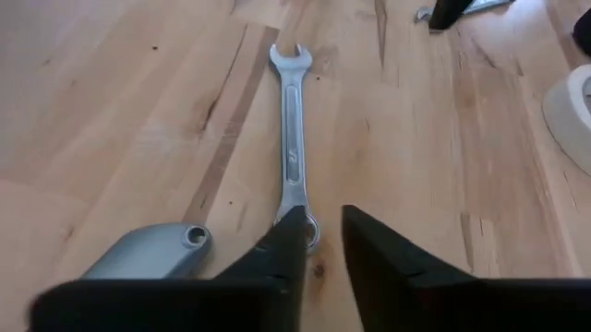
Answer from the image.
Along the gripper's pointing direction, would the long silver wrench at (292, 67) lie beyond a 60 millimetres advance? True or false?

true

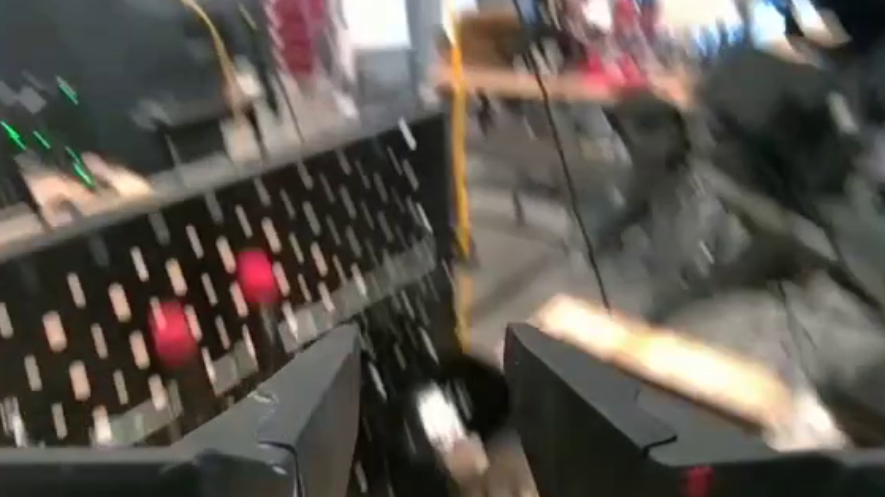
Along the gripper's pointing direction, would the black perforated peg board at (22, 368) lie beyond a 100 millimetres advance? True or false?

false

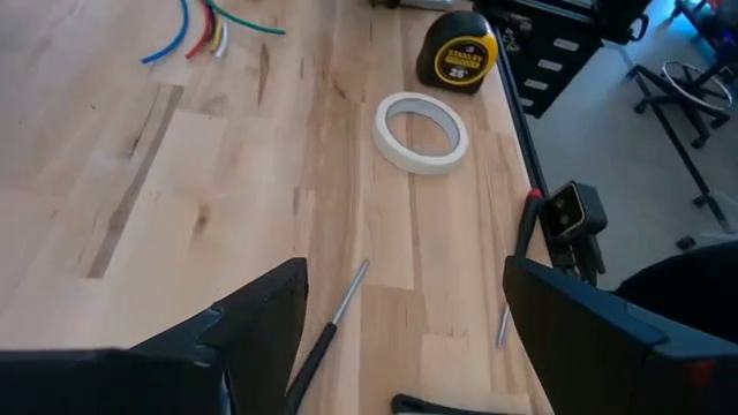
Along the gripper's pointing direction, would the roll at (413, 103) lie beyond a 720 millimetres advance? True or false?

false

